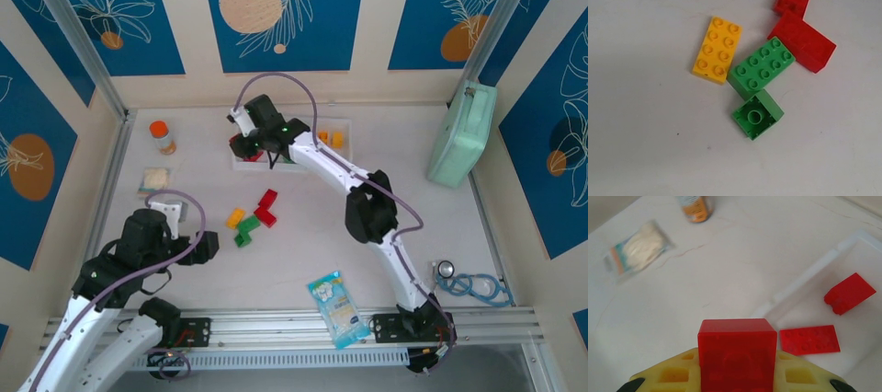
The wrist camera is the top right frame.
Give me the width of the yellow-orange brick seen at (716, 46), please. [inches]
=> Close to 1.3 in.
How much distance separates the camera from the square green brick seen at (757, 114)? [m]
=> Estimated at 0.295 m.
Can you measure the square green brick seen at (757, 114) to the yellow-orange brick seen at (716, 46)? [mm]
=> Around 76 mm.
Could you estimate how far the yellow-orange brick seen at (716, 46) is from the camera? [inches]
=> Around 12.1 in.
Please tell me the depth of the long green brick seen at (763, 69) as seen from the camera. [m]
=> I'd estimate 0.304 m.
